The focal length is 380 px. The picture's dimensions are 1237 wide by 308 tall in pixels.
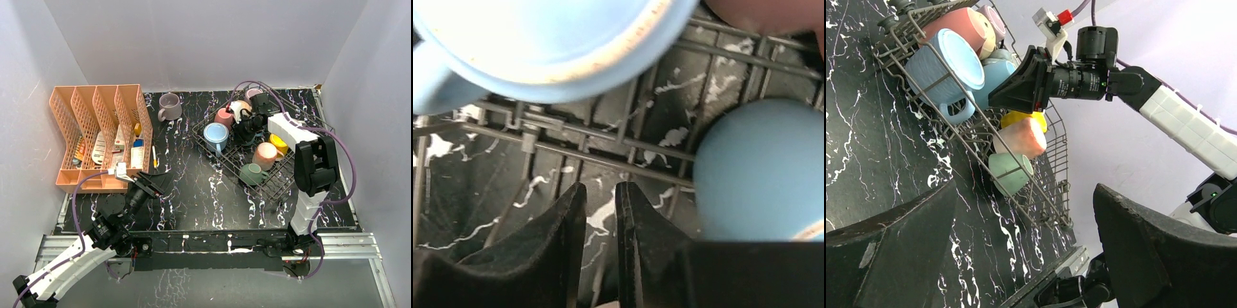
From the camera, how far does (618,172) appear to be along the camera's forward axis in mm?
218

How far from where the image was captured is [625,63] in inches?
4.41

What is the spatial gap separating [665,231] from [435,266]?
0.063 m

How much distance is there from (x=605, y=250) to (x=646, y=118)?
0.084 metres

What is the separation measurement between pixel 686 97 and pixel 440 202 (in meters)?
0.166

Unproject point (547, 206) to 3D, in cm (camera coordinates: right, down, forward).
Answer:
(-4.3, 3.2, 22.7)

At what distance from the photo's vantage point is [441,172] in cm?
23.4

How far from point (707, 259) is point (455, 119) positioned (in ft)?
0.713

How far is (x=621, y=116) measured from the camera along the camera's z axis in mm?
210

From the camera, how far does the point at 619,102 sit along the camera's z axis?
208mm

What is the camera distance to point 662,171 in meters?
0.215

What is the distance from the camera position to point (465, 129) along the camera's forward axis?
225 millimetres

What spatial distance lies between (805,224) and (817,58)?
0.128 metres

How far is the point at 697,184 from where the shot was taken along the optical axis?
0.597 feet

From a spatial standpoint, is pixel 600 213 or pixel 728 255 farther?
pixel 600 213

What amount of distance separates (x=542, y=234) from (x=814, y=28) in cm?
13.0

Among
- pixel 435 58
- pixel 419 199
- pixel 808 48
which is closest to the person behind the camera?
pixel 435 58

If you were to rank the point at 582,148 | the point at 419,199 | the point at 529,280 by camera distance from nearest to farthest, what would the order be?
the point at 529,280
the point at 582,148
the point at 419,199

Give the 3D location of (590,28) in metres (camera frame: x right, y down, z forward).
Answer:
(-0.008, -0.037, 0.109)

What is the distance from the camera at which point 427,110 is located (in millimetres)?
148

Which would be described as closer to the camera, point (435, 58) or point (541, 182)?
point (435, 58)

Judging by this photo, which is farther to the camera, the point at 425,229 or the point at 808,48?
the point at 425,229

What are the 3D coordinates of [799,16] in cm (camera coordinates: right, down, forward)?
(6.3, -4.8, 12.8)
